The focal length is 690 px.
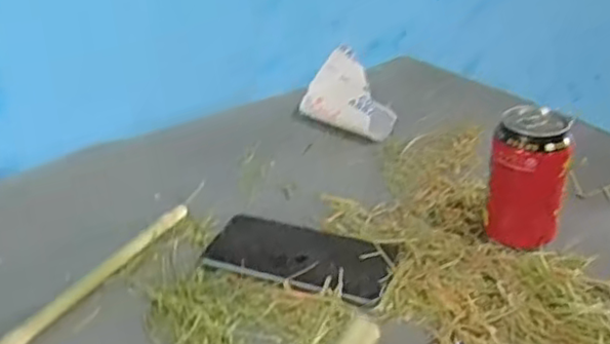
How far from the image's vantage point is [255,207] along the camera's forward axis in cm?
65.8

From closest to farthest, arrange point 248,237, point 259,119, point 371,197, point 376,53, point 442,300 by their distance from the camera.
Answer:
point 442,300 → point 248,237 → point 371,197 → point 259,119 → point 376,53

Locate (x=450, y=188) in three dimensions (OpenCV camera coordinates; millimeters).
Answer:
(146, 16, 684)

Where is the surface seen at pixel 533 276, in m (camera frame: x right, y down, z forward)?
(0.186, 0.085, 0.556)

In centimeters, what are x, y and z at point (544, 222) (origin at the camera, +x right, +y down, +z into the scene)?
(20.3, 4.2, 57.8)

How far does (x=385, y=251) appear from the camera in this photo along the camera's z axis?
58.5cm

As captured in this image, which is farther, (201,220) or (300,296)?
(201,220)

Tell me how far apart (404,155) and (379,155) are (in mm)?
27

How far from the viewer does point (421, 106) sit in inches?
33.32

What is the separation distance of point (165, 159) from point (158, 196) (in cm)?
10.1

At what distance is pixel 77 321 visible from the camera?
21.08 inches

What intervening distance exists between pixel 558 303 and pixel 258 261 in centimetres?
24.2

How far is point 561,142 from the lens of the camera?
0.553 m

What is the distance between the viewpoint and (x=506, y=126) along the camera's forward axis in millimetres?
566

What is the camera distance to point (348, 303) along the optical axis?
54.1 cm

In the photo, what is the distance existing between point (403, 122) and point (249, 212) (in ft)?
0.850

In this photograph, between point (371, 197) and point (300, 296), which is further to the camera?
point (371, 197)

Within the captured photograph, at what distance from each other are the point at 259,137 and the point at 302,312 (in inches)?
11.86

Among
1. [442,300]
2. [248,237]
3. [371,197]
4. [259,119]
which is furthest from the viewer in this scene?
[259,119]

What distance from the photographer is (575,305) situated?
0.524 m

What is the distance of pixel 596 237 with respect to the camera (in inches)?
26.07

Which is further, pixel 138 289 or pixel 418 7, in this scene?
pixel 418 7

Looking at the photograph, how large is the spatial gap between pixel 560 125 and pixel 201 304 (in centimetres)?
32.3
